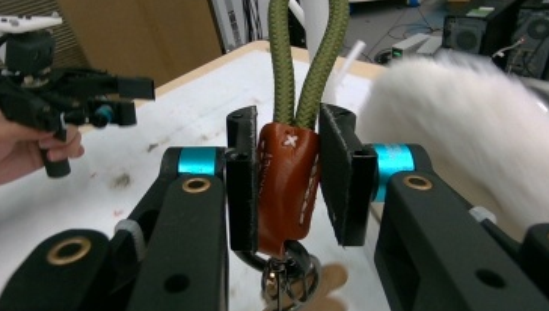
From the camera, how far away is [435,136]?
14.2cm

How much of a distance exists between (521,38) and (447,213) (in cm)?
169.9

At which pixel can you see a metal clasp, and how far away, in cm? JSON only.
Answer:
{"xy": [288, 278], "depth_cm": 11.5}

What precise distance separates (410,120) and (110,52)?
6.051ft

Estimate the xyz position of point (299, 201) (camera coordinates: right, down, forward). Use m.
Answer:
(0.008, 0.015, 0.108)

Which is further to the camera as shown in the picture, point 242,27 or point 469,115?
point 242,27

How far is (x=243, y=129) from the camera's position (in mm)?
97

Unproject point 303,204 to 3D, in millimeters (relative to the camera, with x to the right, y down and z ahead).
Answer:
(10, 16, 110)

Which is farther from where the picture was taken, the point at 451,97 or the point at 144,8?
the point at 144,8

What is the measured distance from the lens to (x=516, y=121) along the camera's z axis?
0.119m

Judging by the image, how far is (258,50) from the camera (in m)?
0.666

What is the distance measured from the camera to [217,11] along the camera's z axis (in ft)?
6.420

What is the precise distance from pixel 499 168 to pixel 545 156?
0.044 feet

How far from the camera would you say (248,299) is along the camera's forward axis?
24.0 cm

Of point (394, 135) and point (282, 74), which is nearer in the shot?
point (282, 74)

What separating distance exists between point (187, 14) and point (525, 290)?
1966mm

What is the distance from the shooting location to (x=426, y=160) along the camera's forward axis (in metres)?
0.086

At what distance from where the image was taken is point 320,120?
11.0 cm
